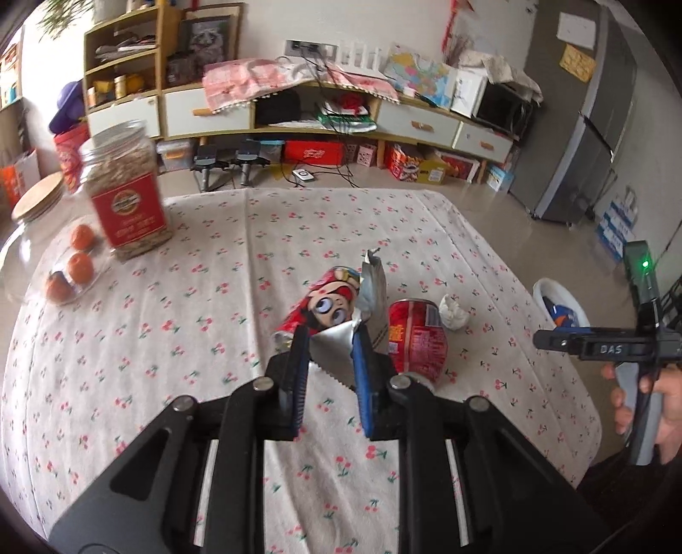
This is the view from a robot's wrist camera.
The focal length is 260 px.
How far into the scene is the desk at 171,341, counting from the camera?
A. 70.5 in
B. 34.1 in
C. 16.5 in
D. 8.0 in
D
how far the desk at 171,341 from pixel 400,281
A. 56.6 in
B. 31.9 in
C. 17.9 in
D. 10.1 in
D
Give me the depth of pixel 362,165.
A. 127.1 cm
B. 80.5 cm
A
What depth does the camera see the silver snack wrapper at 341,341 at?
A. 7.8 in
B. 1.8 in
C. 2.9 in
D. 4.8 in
D
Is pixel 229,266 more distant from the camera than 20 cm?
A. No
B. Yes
B
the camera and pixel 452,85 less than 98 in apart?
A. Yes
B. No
A
